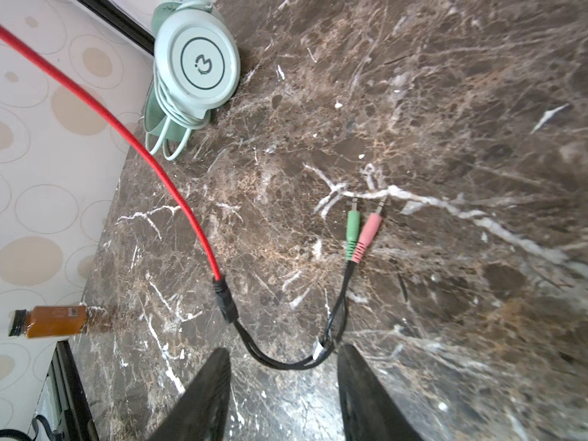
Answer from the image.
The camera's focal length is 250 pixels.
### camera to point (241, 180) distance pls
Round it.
About 28 cm.

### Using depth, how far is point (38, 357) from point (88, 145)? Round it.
About 48 cm.

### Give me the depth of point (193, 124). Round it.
About 33 cm.

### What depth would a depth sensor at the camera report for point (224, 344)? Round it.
About 24 cm.

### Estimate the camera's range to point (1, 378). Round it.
About 52 cm.

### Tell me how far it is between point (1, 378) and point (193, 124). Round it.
About 70 cm.

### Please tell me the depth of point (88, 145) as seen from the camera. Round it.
About 57 cm.

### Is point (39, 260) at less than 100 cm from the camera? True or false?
True.

